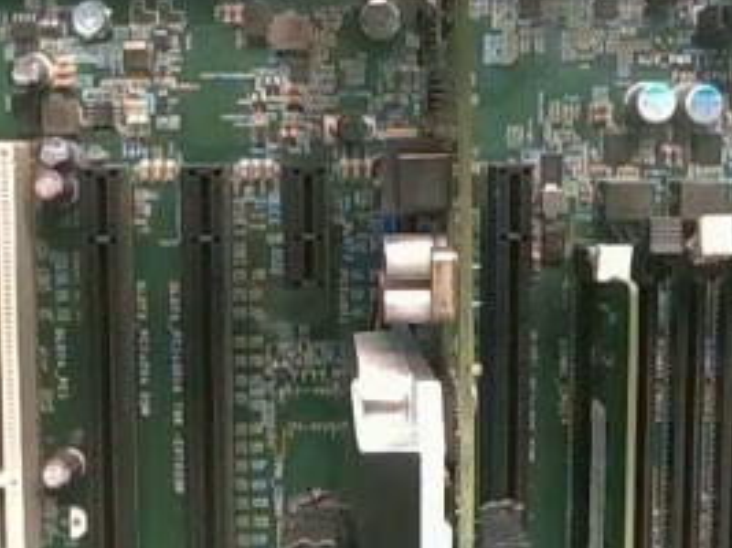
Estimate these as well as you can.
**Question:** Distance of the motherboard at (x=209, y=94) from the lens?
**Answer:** It's about 217 mm away.

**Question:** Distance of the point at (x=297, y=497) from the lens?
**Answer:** It's about 228 mm away.

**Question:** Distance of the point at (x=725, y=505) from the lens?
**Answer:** It's about 231 mm away.

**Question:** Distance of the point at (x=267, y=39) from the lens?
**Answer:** It's about 216 mm away.

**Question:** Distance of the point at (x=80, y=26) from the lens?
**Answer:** It's about 213 mm away.

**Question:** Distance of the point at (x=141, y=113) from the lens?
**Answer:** It's about 217 mm away.

